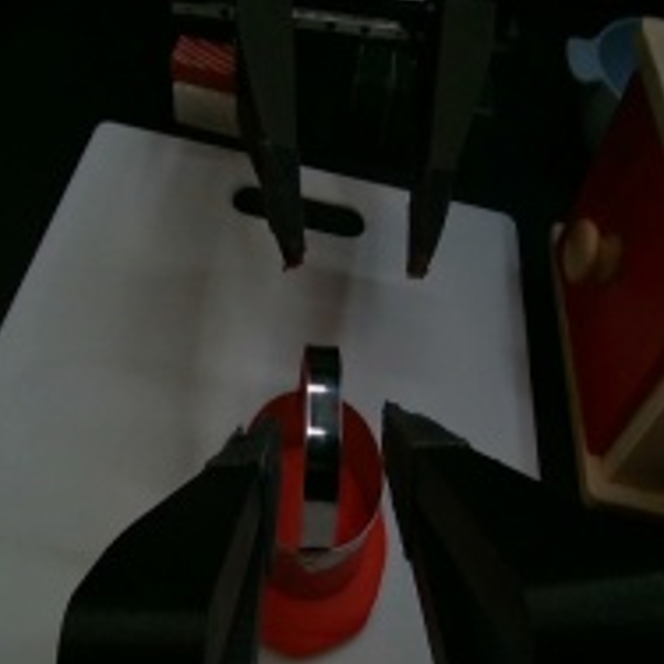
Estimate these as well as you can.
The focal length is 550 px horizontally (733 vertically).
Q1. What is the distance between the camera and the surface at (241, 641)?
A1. 10.5 cm

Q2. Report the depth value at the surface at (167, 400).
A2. 25.8 cm

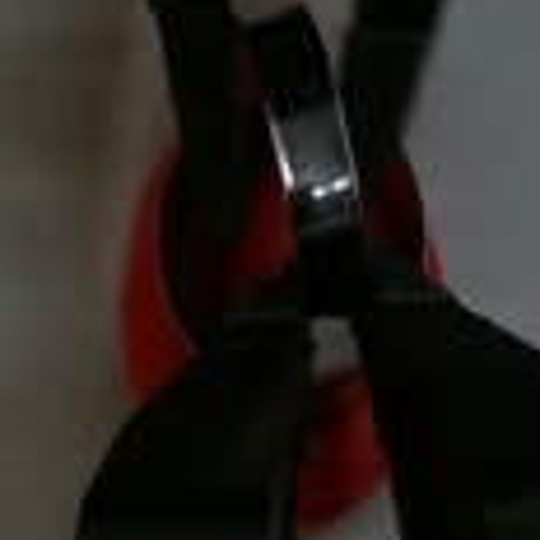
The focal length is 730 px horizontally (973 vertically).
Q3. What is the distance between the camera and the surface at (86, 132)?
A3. 20.0 cm

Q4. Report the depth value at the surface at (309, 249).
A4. 11.1 cm

